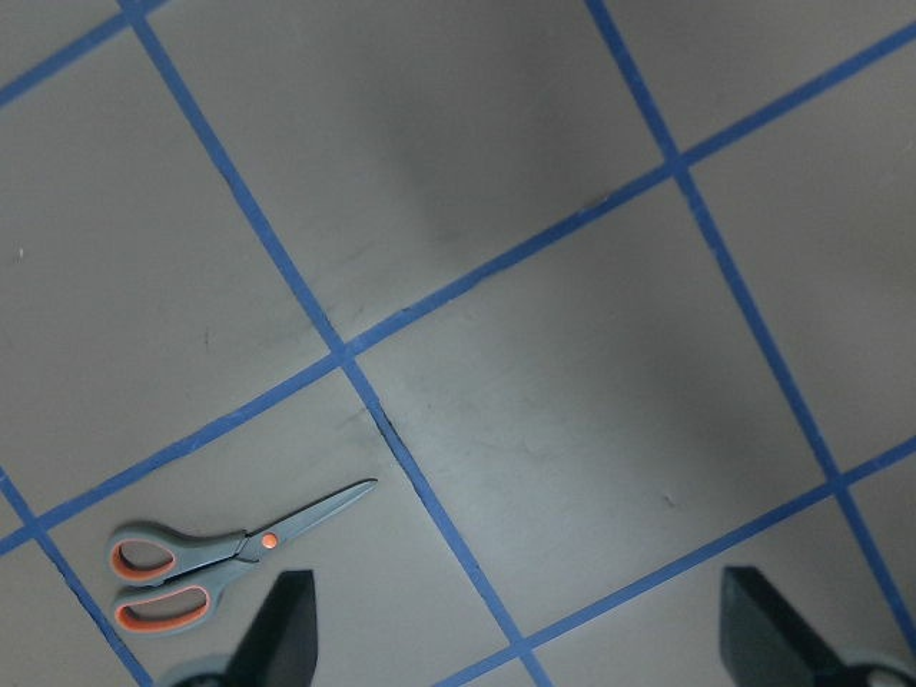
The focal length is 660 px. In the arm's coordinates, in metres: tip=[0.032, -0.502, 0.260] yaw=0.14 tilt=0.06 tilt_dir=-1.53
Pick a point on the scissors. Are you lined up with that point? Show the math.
Scissors: pixel (202, 566)
Going straight down, the gripper lands at: (483, 364)
Offset right in the picture ≈ -0.192 m
Offset up in the picture ≈ -0.137 m
Picture right, in the arm's axes = (cos(yaw), sin(yaw)) = (cos(0.14), sin(0.14)) = (0.990, 0.140)
Picture up, in the arm's axes = (-sin(yaw), cos(yaw)) = (-0.140, 0.990)
Move = offset right * picture right + offset up * picture up = -0.192 * (0.990, 0.140) + (-0.137) * (-0.140, 0.990) = (-0.171, -0.163) m
New position = tip + move = (0.032, -0.502) + (-0.171, -0.163) = (-0.139, -0.665) m
Length of the move = sqrt((-0.171)^2 + (-0.163)^2) = 0.236 m
Lined up (within 0.02 m)? 0.236 >= 0.02, so no
